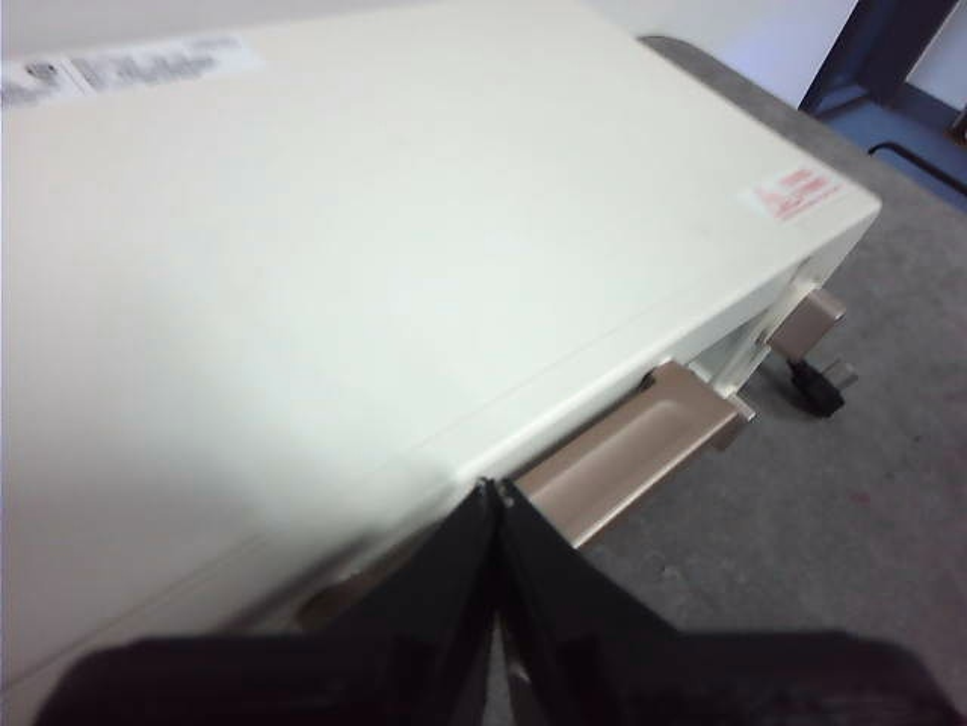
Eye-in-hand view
### how much do we shift the wrist sideways to center the fingers on the beige handle @ 650,446
A) 43 millimetres right
B) 43 millimetres left
A) 43 millimetres right

### how much further does the gripper need to advance to be level with the beige handle @ 650,446
A) 114 millimetres
B) 67 millimetres
B) 67 millimetres

